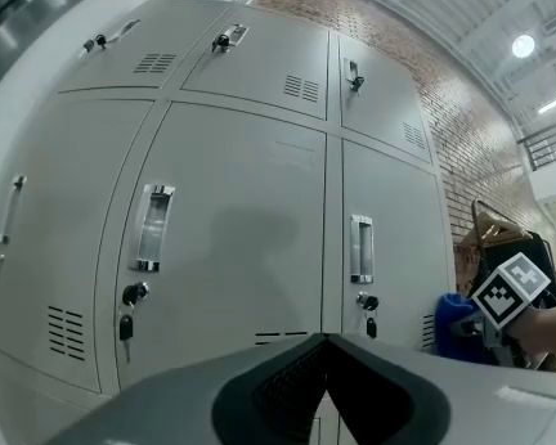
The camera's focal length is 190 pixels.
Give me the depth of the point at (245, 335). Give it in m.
Looks like 0.216m.

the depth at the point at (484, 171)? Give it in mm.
The point at (484, 171) sits about 1435mm away.

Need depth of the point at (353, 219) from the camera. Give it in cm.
It's 28.6cm away.

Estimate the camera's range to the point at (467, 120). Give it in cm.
About 166.1cm from the camera.

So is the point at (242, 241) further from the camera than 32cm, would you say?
no

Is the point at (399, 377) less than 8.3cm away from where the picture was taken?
yes

